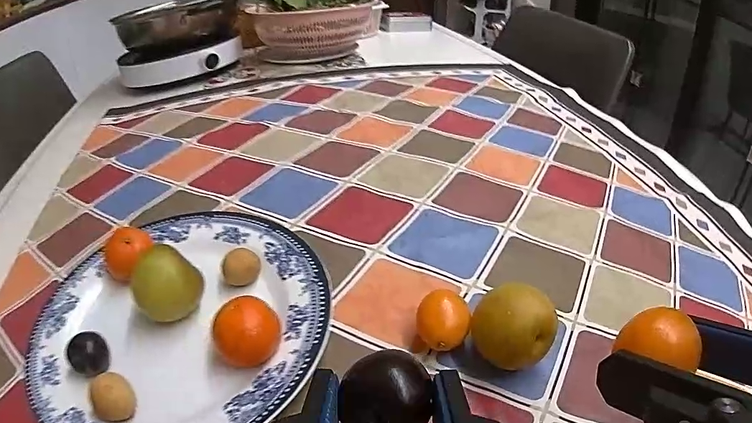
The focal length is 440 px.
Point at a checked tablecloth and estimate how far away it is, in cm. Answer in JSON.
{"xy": [462, 186], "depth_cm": 39.8}
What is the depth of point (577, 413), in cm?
22.2
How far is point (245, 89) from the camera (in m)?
0.629
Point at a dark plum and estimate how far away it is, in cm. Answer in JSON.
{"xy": [387, 394], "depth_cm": 11.0}
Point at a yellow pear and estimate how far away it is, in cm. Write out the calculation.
Position in the image: (514, 326)
Edges: (489, 363), (538, 289)
Apparent size = √((538 − 489)² + (363 − 289)²) = 89 px
Physical size ≈ 4.8 cm
Distance = focal length × physical size / apparent size = 440 × 4.8 / 89 = 23.7 cm
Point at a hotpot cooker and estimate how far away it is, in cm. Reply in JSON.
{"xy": [179, 49], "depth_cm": 64.4}
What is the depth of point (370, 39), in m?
0.892
